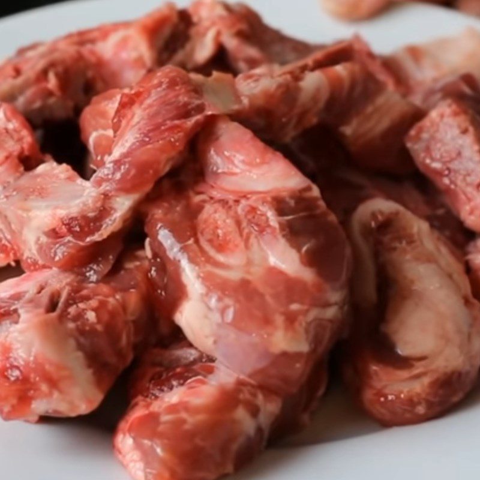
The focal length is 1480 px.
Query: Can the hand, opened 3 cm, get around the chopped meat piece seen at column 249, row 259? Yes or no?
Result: no
